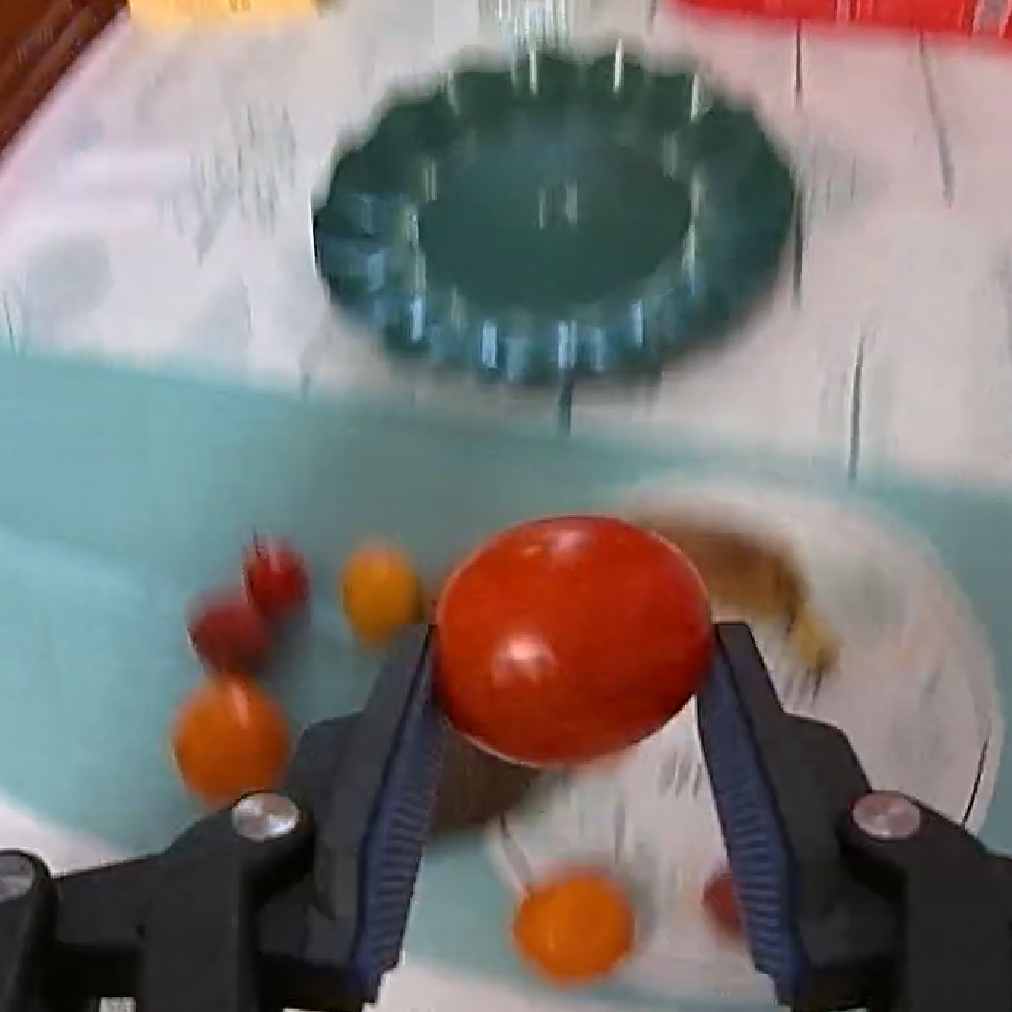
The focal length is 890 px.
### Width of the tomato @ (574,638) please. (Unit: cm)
3.4 cm

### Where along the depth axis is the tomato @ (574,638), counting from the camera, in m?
0.103 m

